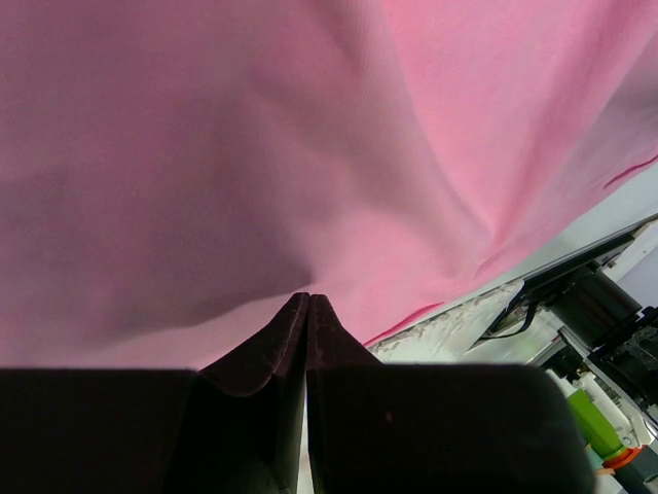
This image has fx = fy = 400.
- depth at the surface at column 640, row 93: 19 cm
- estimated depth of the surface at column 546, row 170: 19 cm
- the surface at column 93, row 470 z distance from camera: 3 cm
